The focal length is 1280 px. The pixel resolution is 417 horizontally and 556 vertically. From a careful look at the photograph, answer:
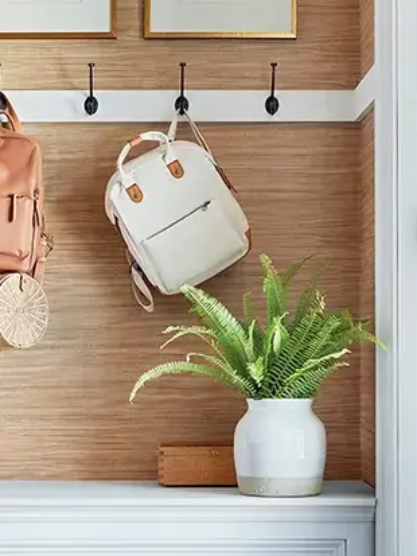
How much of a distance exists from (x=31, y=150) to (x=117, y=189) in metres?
0.23

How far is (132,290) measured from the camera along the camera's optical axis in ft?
10.4

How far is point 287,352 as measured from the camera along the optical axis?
9.46 ft

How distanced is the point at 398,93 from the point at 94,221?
863 mm

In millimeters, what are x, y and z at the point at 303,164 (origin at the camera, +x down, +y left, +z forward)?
(-284, -238, 3216)

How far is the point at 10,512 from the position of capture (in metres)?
2.83

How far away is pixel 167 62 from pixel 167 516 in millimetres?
1134

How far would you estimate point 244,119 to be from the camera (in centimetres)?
319

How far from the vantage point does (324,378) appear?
3.19m

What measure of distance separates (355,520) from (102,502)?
0.56 m

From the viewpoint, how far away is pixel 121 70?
3208mm

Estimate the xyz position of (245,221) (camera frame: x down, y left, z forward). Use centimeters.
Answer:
(-14, -9, 310)

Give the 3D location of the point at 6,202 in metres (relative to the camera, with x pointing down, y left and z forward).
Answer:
(-0.18, 0.48, 3.03)

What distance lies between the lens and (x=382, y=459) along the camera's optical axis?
2.82 m

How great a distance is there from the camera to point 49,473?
10.4ft

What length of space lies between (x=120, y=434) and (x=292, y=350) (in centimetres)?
55

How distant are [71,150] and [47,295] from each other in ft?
1.21

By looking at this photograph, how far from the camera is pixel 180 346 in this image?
3193mm
